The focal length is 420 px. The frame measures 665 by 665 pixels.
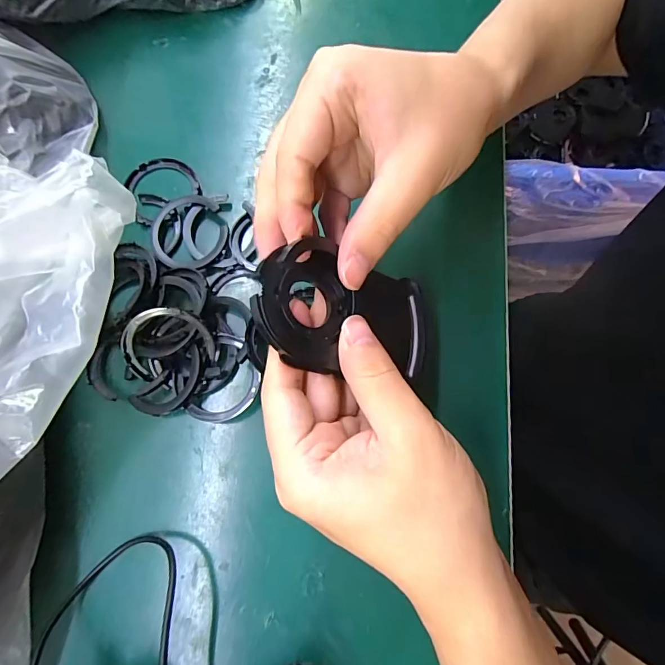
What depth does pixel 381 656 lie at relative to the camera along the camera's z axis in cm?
22.3

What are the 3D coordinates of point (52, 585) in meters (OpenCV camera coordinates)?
(-0.148, 0.134, 0.224)

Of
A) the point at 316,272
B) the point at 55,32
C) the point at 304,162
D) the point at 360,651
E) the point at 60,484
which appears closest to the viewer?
the point at 304,162

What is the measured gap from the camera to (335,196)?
0.708ft

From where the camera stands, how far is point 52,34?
303mm

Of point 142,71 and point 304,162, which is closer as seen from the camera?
point 304,162

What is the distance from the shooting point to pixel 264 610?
22.7 centimetres

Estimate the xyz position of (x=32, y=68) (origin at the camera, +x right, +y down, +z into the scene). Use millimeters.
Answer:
(-193, -169, 272)

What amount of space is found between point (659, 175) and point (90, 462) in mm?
788

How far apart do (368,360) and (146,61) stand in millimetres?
300

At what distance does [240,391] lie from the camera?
0.837 ft

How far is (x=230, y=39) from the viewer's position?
32.2 cm

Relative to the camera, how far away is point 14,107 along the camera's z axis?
26.4 centimetres

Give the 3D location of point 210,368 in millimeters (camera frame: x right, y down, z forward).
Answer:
(-71, 21, 246)

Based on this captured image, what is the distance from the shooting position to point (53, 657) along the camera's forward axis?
0.738 feet

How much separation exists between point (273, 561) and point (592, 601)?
18.7 cm

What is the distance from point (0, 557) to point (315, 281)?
0.200m

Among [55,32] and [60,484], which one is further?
[55,32]

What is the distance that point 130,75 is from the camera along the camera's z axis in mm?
313

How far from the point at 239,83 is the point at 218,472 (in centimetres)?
27.2

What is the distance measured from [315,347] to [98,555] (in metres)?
0.176

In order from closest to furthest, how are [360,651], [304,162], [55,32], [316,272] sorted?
[304,162] → [316,272] → [360,651] → [55,32]
